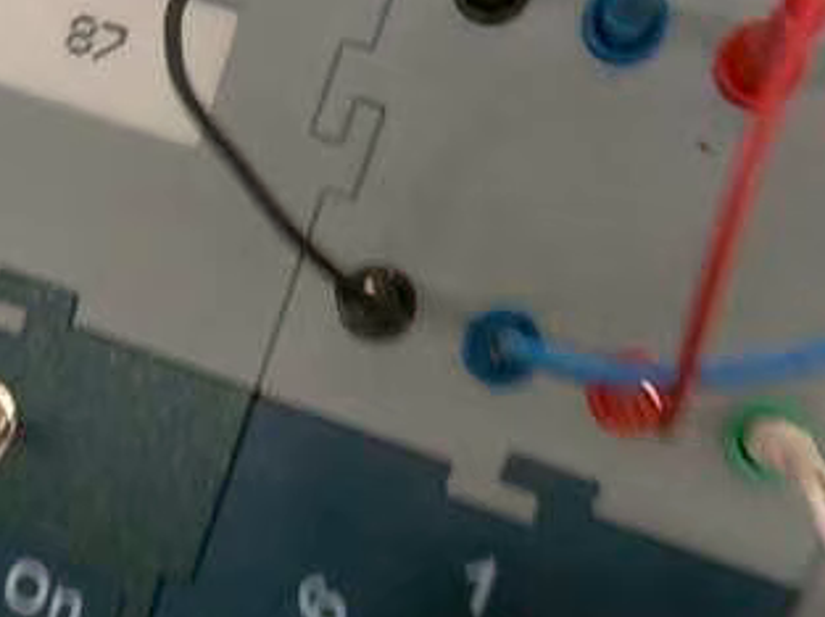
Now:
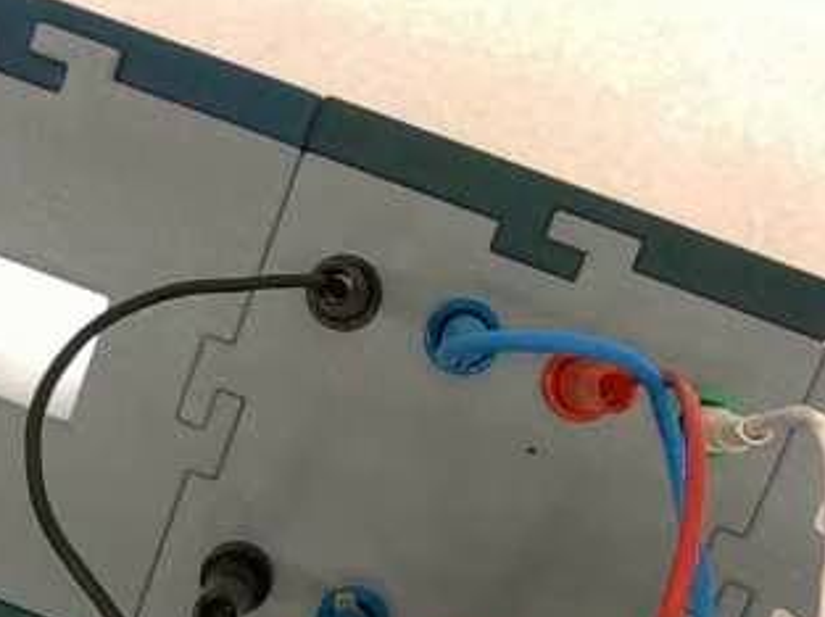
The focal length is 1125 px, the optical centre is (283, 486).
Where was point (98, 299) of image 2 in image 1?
[228, 9]
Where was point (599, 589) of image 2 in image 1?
[784, 302]
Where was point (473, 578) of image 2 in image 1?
[639, 296]
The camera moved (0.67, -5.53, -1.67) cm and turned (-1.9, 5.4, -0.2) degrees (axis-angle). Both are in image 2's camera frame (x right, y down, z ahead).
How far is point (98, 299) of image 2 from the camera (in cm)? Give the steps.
In image 1: (228, 9)
Lens distortion: small
Corrected for the turn = (228, 9) rotated by (1.9, -5.4, 0.2) degrees = (121, -41)
Parallax in y = -41 - 299 = -340 px
Pixels from centre = -41 - 486 = -527 px
Depth = (focal length · move down - pixels from centre · move ahead) / parallax = (1125 · (-5.53) - (-527) · (-1.67)) / (-340) = (-6221.25 - 880.09) / (-340) = -7101.34 / (-340) = 20.9 cm
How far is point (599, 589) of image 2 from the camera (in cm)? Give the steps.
In image 1: (784, 302)
Lens distortion: small
Corrected for the turn = (784, 302) rotated by (1.9, -5.4, 0.2) degrees = (665, 272)
Parallax in y = 272 - 589 = -317 px
Pixels from centre = 272 - 486 = -214 px
Depth = (focal length · move down - pixels from centre · move ahead) / parallax = (1125 · (-5.53) - (-214) · (-1.67)) / (-317) = (-6221.25 - 357.38) / (-317) = -6578.63 / (-317) = 20.8 cm
